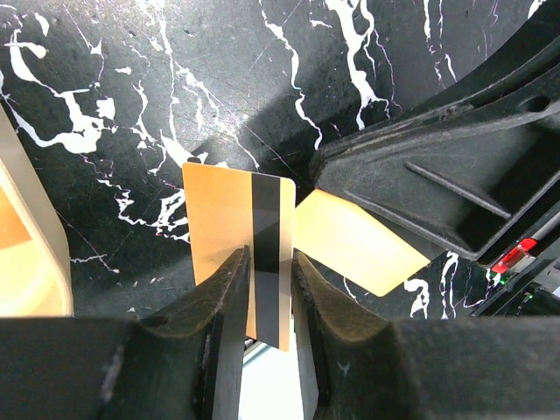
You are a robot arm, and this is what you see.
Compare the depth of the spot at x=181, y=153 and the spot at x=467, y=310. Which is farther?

The spot at x=467, y=310 sits farther back.

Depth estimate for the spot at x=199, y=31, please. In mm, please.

The camera is 133 millimetres from the spot at x=199, y=31.

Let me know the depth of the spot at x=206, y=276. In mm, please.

I'd say 160 millimetres.

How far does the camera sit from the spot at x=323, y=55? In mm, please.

Its depth is about 162 millimetres.

